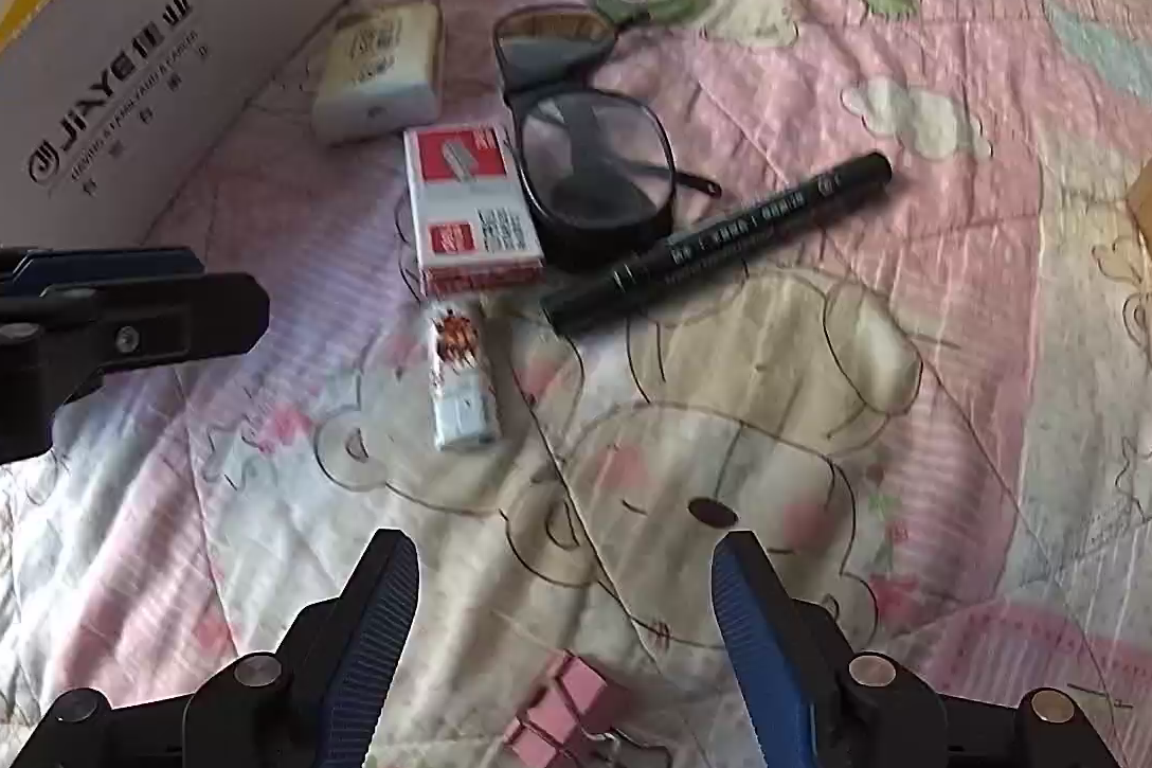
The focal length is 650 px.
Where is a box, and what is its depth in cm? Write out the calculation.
Location: (471, 222)
Edge pixels: (412, 214), (523, 198)
Span in the image = √((523 − 412)² + (214 − 198)²) = 112 px
True span ≈ 3.7 cm
Distance from the camera = focal length × true span ÷ span in the image = 650 × 3.7 ÷ 112 = 21.5 cm
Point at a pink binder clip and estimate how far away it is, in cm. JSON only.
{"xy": [565, 734], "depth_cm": 14.6}
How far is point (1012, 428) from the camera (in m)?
0.170
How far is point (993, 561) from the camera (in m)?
0.156
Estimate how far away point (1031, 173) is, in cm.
20.6
